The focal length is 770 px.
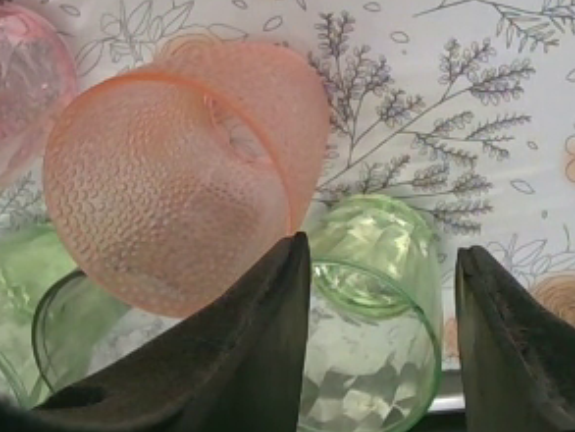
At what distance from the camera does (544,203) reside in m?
0.298

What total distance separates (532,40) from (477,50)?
2.1 cm

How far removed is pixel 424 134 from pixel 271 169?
66 mm

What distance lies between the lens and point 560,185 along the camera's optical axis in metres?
0.293

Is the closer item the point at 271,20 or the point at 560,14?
the point at 560,14

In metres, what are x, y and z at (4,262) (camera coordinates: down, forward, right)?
(0.017, 0.323, -0.110)

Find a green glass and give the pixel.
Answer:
[377,330]

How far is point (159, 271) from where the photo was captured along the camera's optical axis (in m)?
0.259

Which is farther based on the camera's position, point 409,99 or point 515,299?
point 409,99

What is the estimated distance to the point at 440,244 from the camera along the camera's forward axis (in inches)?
12.57

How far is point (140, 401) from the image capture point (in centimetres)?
7.7

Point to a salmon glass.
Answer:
[181,183]

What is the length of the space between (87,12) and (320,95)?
0.104 metres

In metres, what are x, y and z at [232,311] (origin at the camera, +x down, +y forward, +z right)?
(0.013, 0.108, -0.007)

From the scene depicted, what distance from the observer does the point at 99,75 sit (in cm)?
33.2

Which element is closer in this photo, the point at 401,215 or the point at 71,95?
the point at 401,215

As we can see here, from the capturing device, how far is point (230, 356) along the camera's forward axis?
0.091 meters

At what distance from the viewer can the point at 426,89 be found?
29.3 cm

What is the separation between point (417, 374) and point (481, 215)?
7.0 centimetres
